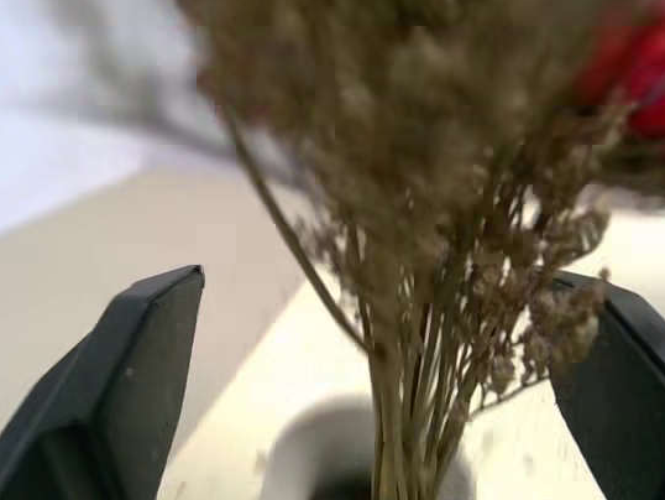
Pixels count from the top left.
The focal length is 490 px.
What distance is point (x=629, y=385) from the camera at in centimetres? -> 7.4 centimeters
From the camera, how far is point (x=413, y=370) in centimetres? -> 9.1 centimeters
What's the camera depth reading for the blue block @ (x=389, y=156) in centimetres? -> No blue block visible
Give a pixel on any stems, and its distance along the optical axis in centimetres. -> (x=408, y=443), 9.6 centimeters
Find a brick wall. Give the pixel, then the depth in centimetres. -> Not in this picture
